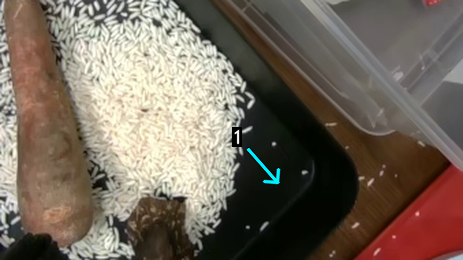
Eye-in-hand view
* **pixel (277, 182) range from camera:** 0.266 meters
